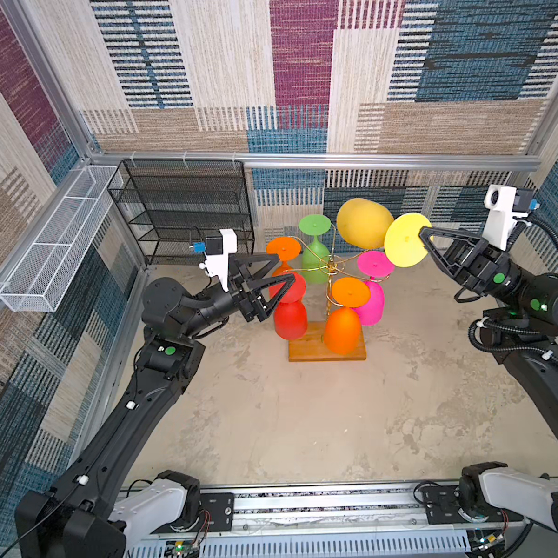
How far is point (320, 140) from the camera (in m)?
0.955
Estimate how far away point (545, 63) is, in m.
0.819
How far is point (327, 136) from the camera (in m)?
0.943
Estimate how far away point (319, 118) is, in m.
0.904
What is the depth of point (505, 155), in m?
0.990
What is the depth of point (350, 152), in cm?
98.7
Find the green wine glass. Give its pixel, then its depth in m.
(315, 269), 0.771 m
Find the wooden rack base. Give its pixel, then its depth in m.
(306, 348), 0.994 m
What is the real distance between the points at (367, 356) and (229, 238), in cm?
59.6
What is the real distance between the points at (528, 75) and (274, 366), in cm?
95.3
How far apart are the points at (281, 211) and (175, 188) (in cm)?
32.8
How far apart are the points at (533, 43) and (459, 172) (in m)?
0.331
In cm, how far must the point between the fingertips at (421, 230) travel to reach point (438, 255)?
4.2
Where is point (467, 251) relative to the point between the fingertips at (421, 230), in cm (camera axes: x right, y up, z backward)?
6.4, -2.8, -0.1
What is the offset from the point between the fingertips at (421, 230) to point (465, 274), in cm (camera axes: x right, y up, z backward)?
5.6, -6.1, 1.0
